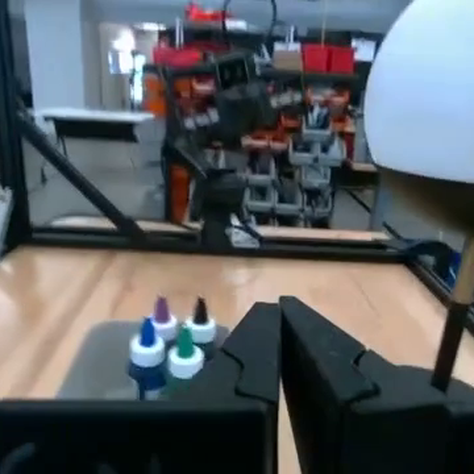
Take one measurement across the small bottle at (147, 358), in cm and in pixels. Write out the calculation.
True size ≈ 2.8 cm
Endpoints: (129, 358), (163, 358)
Size in pixels = 163 - 129 = 34 px
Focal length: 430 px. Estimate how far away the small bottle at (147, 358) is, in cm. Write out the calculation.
Distance from the camera = focal length · true size / size in pixels = 430 · 2.8 / 34 = 35.4 cm
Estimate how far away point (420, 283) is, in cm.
72.4
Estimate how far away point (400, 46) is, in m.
0.284
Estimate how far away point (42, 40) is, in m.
4.498
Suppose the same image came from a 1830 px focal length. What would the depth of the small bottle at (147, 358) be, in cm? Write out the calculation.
Distance from the camera = focal length · true size / size in pixels = 1830 · 2.8 / 34 = 150.7 cm
